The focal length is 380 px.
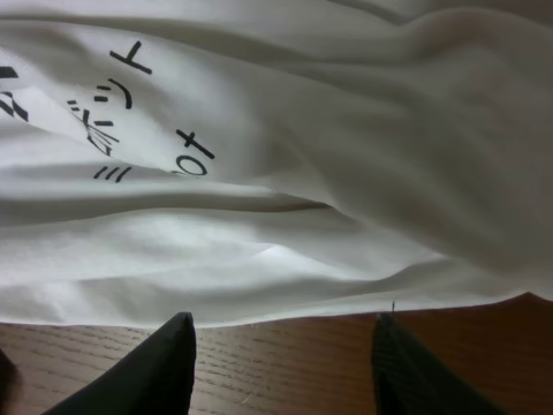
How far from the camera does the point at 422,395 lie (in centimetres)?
6.1

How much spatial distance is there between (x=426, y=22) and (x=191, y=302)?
0.482ft

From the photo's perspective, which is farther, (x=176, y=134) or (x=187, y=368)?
(x=176, y=134)

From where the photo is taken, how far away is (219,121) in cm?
13.5

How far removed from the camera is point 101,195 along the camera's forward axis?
0.148m

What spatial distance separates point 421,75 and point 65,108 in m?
0.132

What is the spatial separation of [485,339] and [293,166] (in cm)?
13.0

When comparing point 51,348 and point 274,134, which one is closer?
point 274,134

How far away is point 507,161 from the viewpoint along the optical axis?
15.7 cm

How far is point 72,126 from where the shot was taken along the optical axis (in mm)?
130

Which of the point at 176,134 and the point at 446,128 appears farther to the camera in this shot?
the point at 446,128

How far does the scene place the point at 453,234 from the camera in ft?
0.513

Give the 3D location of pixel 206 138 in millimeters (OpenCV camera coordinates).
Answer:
(-25, -24, 134)

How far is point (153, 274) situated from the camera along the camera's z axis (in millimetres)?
156

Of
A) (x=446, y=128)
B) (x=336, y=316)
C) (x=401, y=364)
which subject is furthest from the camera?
(x=336, y=316)

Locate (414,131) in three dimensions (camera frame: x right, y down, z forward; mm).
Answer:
(57, -31, 153)

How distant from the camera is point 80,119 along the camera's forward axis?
0.128m

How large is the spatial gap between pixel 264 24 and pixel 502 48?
0.311ft

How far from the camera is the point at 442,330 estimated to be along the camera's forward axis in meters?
0.178

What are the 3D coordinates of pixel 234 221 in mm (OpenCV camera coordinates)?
(-16, 6, 145)

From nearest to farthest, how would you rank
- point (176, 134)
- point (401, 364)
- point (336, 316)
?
point (401, 364) < point (176, 134) < point (336, 316)

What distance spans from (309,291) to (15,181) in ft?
0.413

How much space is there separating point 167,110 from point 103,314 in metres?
0.089
